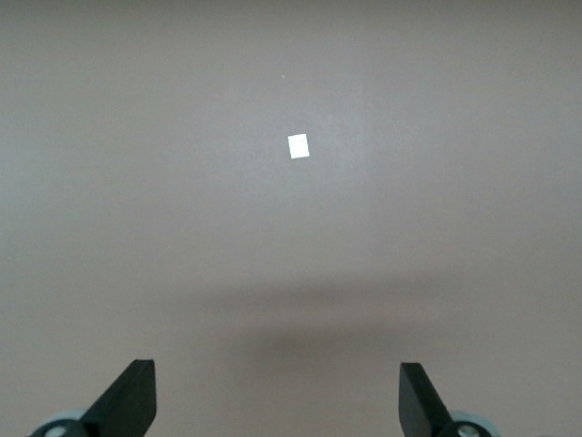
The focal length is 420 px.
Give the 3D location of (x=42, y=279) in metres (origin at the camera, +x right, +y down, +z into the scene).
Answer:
(-0.342, 0.083, 0.579)

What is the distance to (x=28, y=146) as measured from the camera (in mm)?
570

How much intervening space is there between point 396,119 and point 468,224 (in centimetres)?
16.8

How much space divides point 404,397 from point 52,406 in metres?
0.616

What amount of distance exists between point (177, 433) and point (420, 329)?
14.35 inches

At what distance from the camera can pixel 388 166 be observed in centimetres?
54.2

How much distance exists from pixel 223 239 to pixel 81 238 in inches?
7.66

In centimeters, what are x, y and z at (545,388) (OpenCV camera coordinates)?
(34.2, 22.8, 54.4)

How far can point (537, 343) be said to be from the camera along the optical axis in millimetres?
542

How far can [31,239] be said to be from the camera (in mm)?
577

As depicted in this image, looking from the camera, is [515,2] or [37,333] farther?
[37,333]

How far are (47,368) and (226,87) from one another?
0.460 metres

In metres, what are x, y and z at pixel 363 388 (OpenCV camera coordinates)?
(0.098, 0.230, 0.560)

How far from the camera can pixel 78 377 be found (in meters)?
0.583

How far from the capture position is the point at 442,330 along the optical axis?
21.62 inches

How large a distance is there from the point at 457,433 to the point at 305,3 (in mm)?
548

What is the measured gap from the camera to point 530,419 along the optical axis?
0.547 meters

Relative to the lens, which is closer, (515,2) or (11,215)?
(515,2)

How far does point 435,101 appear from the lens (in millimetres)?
533

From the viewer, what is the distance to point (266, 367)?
567 millimetres
